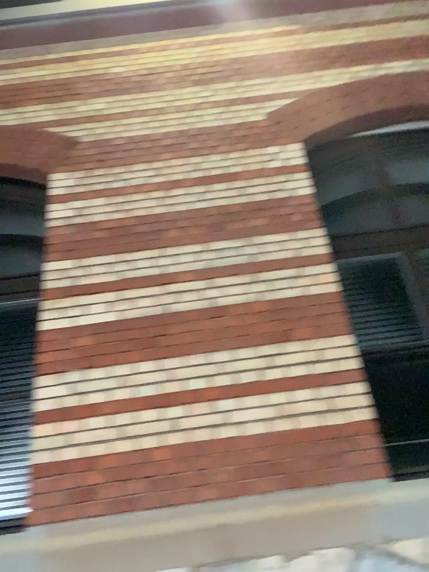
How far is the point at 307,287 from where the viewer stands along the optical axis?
12.5ft

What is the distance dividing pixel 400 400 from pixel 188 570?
151 centimetres

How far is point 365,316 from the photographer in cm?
406

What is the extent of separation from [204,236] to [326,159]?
3.94 ft

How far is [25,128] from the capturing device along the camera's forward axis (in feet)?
15.9

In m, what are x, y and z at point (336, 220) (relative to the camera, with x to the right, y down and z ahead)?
(0.79, -0.43, 4.42)

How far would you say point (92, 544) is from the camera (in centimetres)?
292

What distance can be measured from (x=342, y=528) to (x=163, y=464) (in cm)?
88

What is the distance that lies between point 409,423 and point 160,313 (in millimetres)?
1457

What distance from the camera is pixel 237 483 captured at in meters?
3.14

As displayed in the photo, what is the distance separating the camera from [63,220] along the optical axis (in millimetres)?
4258

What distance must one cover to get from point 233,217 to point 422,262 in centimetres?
123

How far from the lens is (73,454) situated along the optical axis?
3292 millimetres

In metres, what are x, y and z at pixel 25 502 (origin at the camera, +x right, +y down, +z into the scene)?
(-0.89, 1.02, 3.25)

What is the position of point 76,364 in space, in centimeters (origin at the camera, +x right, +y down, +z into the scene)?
(-72, 41, 360)

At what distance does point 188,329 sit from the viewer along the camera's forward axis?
3.69m

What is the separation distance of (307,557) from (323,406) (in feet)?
2.52

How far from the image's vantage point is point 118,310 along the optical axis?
3.81 meters
